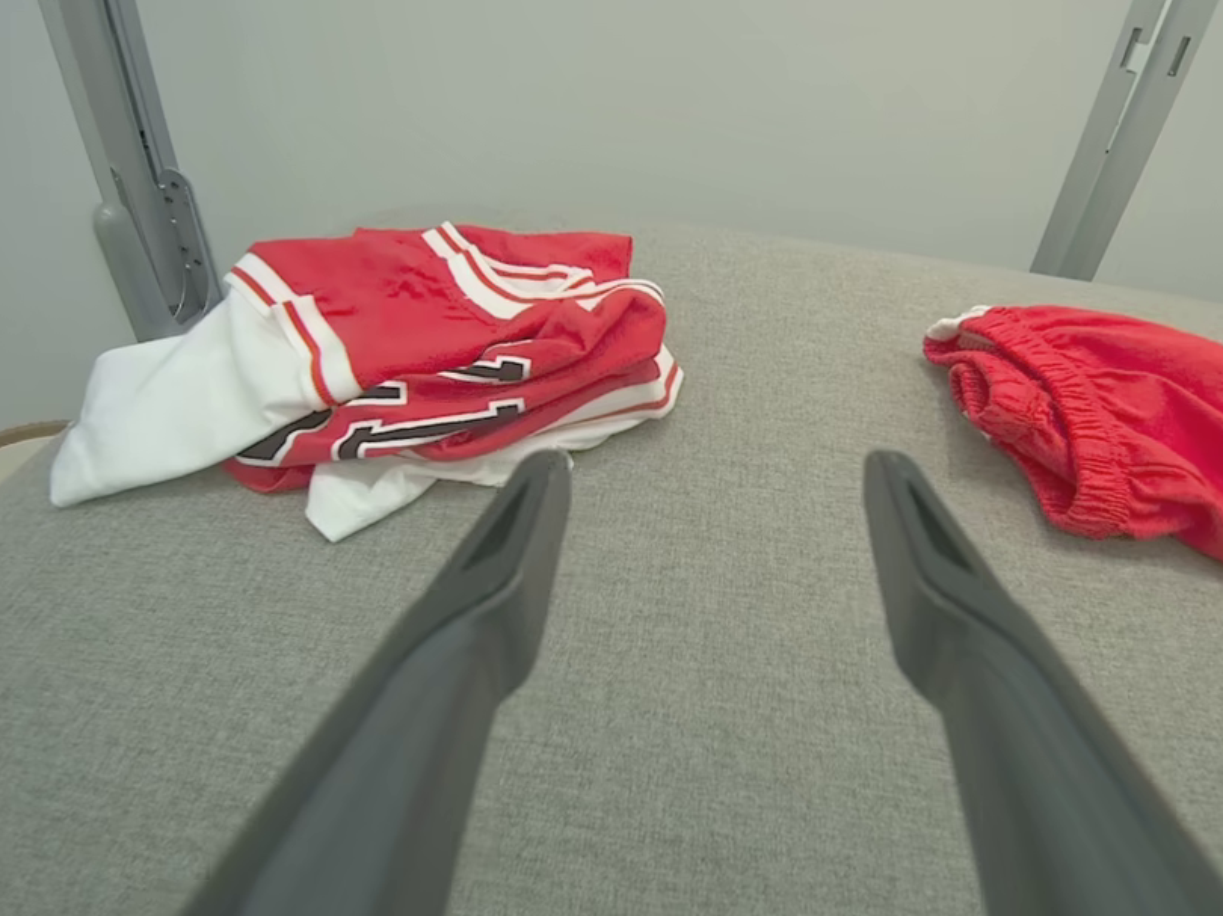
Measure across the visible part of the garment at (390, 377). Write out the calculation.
Physical size: about 22.1 cm
Edge pixels: (79, 417), (662, 344)
Size in the image = sqrt((662 - 79)^2 + (417 - 344)^2) = 588 px
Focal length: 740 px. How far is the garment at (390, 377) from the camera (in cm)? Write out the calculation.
Distance from the camera = focal length * physical size / size in the image = 740 * 22.1 / 588 = 27.8 cm
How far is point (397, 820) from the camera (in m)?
0.06
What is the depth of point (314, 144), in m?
0.80
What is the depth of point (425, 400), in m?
0.25
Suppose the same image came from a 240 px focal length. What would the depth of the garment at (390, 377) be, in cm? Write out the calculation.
Distance from the camera = focal length * physical size / size in the image = 240 * 22.1 / 588 = 9.0 cm
